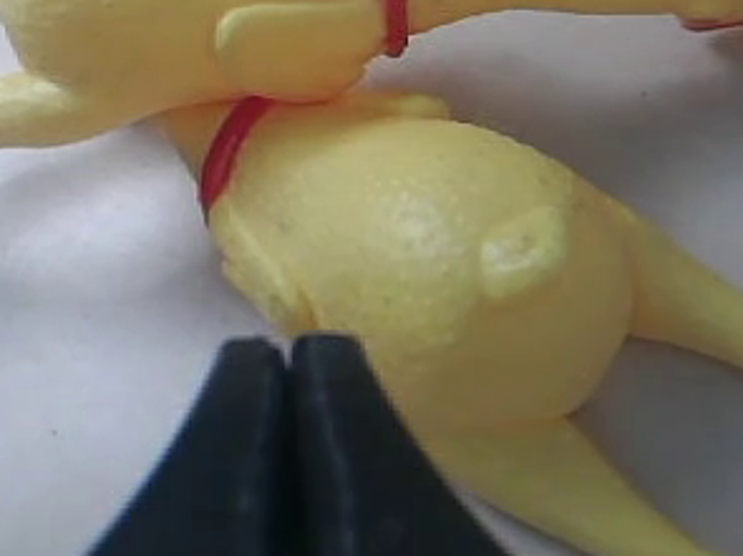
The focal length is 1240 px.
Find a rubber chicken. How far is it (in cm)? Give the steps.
Position in the image: (396, 225)
Edges: (494, 507), (668, 236)
Span in pixels = sqrt((668 - 494)^2 + (507 - 236)^2) = 322 px
Real span: about 8.8 cm
Depth = focal length * real span / span in pixels = 1240 * 8.8 / 322 = 33.9 cm
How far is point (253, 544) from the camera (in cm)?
8.1
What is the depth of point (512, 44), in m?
0.422
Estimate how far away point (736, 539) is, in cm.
32.1
